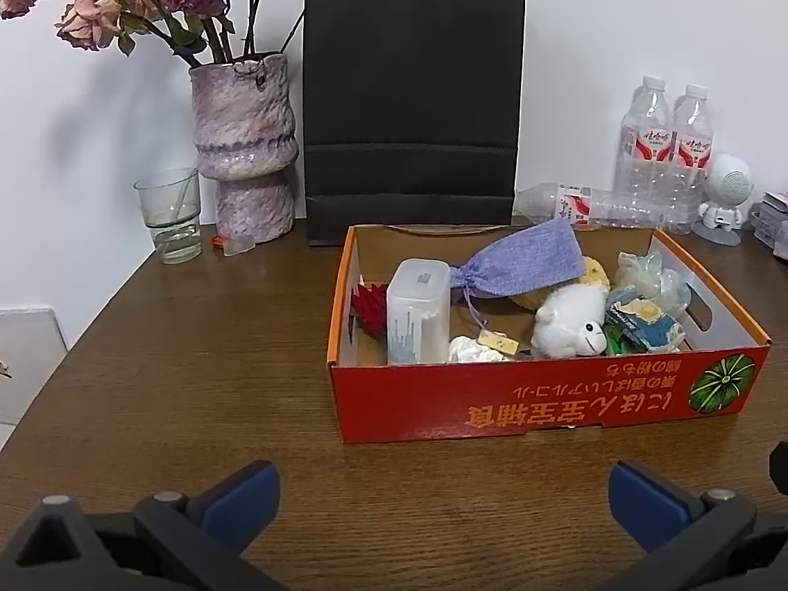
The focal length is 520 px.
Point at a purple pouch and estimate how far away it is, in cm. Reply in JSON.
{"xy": [523, 260], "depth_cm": 48.5}
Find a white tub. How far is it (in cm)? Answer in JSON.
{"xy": [419, 312], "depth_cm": 37.4}
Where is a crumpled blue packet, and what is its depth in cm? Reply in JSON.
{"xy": [644, 321], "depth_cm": 43.0}
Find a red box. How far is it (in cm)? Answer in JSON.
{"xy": [547, 401], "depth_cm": 35.1}
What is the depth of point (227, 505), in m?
0.107
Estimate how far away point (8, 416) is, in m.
0.936
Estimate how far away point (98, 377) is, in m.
0.410
